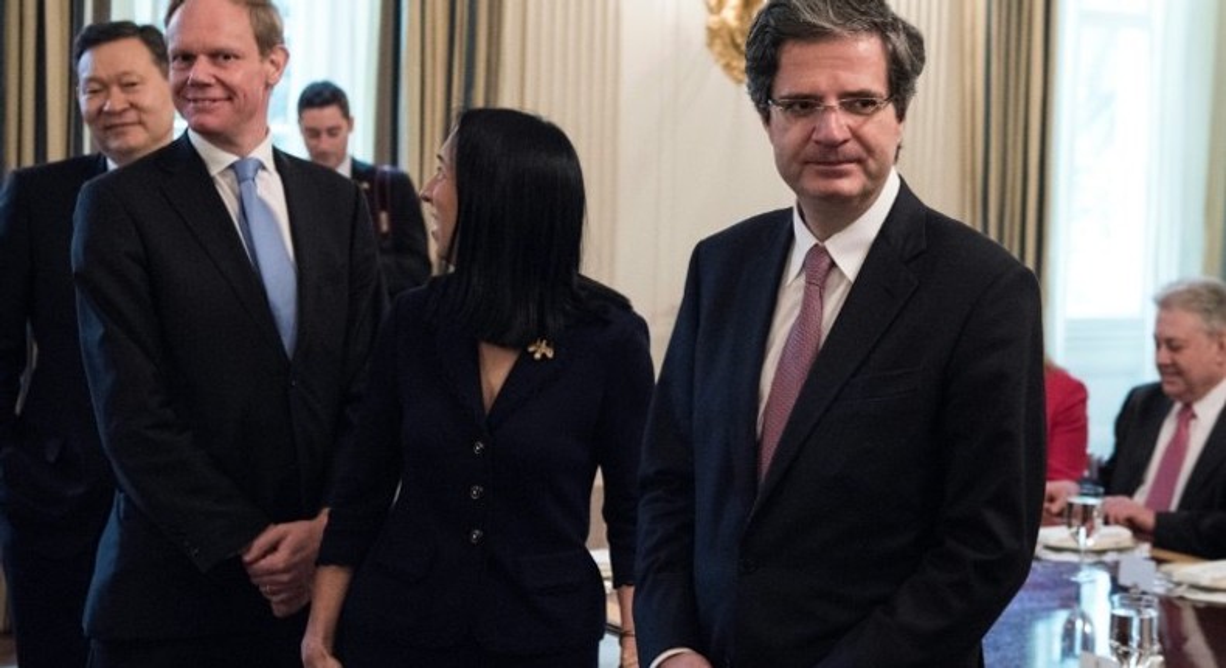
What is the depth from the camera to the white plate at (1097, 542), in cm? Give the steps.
Edge pixels: (1037, 539), (1136, 539)
Physical span across the view ≈ 23.5 cm
Span in pixels = 1136 - 1037 = 99 px
Focal length ≈ 1610 px
Depth = focal length * physical span / span in pixels = 1610 * 23.5 / 99 = 382.2 cm
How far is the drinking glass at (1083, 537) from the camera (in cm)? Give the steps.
Edge pixels: (1085, 494), (1080, 583)
Physical span across the view ≈ 19.9 cm
Span in pixels = sqrt((1085 - 1080)^2 + (583 - 494)^2) = 89 px
Depth = focal length * physical span / span in pixels = 1610 * 19.9 / 89 = 360.0 cm
